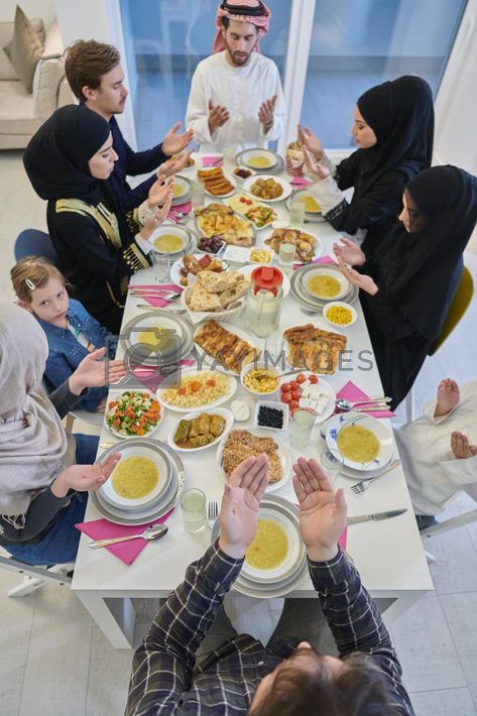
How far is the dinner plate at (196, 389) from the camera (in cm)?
172.2
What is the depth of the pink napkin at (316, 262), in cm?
230.7
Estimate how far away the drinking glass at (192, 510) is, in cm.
141.0
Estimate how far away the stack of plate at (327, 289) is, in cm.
215.0
